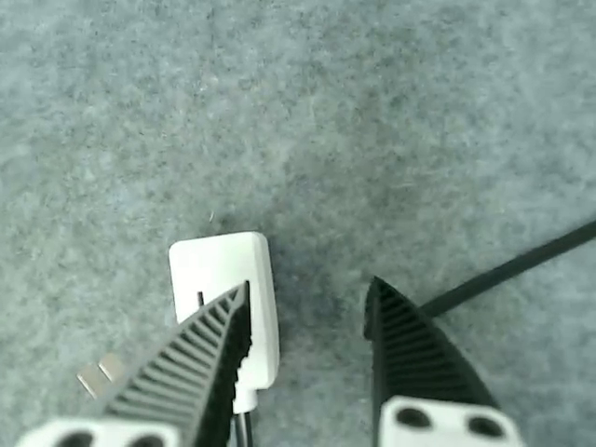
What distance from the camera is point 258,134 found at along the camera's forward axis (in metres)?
0.15

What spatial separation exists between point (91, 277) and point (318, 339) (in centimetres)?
7.9

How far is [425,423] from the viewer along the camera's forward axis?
74 mm

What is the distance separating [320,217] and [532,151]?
7.2 centimetres

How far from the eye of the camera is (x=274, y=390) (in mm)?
135

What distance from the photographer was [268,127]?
0.15 meters

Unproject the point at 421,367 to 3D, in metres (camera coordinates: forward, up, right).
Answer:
(0.088, -0.031, 0.028)

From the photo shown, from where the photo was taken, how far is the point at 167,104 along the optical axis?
151 millimetres

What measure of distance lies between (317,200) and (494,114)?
0.07 metres

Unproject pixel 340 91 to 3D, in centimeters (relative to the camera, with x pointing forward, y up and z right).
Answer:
(14.6, 4.3, 1.8)

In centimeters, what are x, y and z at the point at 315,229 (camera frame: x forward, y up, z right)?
(14.1, -0.4, 0.9)

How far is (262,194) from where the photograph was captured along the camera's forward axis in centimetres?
14.4

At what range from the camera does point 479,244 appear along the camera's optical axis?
0.14 meters

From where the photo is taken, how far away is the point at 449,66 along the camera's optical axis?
0.469 ft

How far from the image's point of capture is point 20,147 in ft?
0.51

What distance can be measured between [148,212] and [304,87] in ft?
0.23

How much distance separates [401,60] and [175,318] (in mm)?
116

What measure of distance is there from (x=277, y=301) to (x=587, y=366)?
9.8 cm
